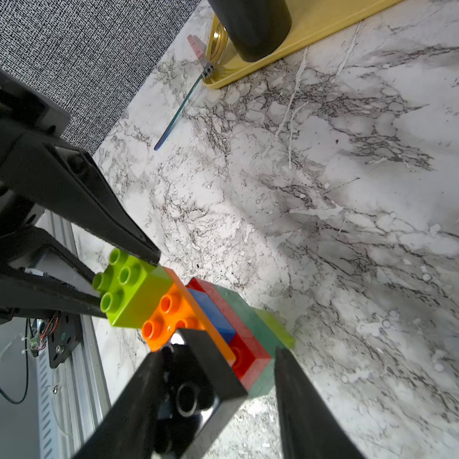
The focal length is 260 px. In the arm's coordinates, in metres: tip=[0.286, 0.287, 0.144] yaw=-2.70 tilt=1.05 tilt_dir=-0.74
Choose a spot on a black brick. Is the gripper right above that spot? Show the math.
Black brick: pixel (197, 381)
Going straight down, the gripper lands at: (219, 369)
Offset right in the picture ≈ -0.001 m
Offset up in the picture ≈ -0.004 m
Picture right, in the arm's axes = (cos(yaw), sin(yaw)) = (cos(-2.70), sin(-2.70)) = (-0.904, -0.427)
Picture up, in the arm's axes = (-sin(yaw), cos(yaw)) = (0.427, -0.904)
Move = offset right × picture right + offset up × picture up = -0.001 × (-0.904, -0.427) + (-0.004) × (0.427, -0.904) = (-0.001, 0.004) m
Target = tip + move = (0.286, 0.287) + (-0.001, 0.004) = (0.285, 0.291) m
Length of the move = √((-0.001)² + 0.004²) = 0.004 m
Lined up (within 0.02 m)? 0.004 < 0.02, so yes
